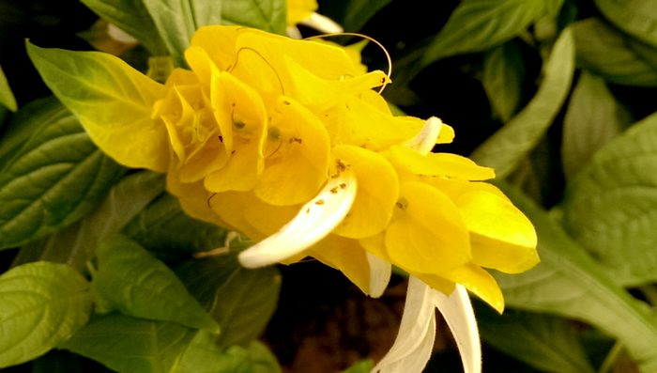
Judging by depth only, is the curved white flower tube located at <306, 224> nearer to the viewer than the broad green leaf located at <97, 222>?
yes
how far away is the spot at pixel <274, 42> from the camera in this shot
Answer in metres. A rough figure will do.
The spot at pixel <274, 42> sits about 0.21 m away.
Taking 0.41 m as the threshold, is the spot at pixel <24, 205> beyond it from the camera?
no
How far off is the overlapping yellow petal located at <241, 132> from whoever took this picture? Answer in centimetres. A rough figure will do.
I'd say 21 cm.
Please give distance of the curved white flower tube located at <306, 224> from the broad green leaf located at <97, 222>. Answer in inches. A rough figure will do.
Straight line: 4 in.
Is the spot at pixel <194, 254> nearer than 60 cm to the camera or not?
yes
